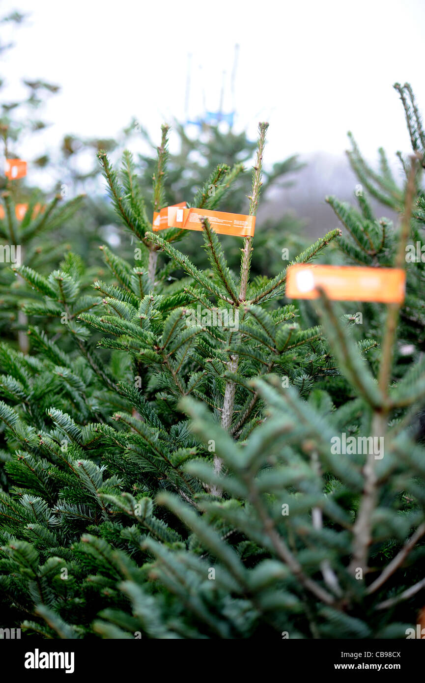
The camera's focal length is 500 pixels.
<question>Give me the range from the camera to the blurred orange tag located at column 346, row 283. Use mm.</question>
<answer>551 millimeters</answer>
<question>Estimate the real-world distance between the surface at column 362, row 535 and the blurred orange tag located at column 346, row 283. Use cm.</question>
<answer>26.7 centimeters</answer>
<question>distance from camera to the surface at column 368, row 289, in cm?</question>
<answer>54.7 centimeters</answer>
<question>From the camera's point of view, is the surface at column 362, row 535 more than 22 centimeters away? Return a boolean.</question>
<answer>true</answer>
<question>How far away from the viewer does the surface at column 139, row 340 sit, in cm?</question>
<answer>76.3 centimeters</answer>
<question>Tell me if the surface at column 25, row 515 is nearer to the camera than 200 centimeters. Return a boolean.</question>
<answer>true</answer>
